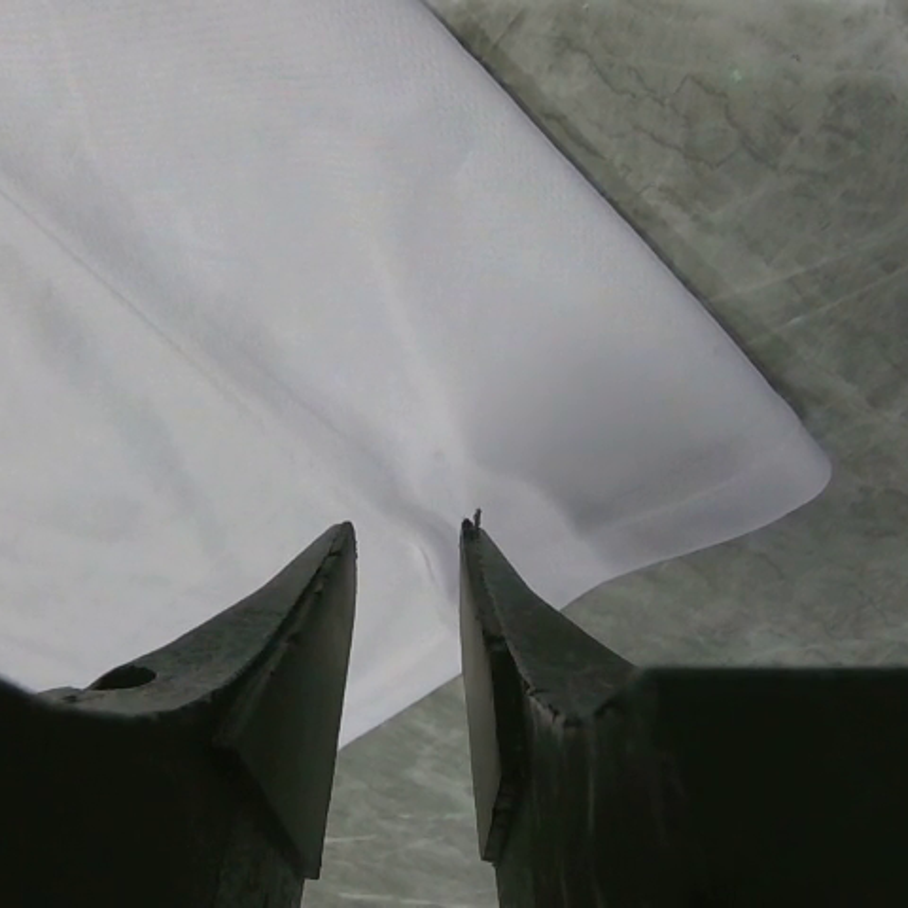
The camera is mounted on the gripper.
### Robot self-check: advance 4 cm in gripper direction; still short of the white fabric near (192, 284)? Return a boolean.
True

### Is the gripper to the left of the white fabric in the image? Return a boolean.
False

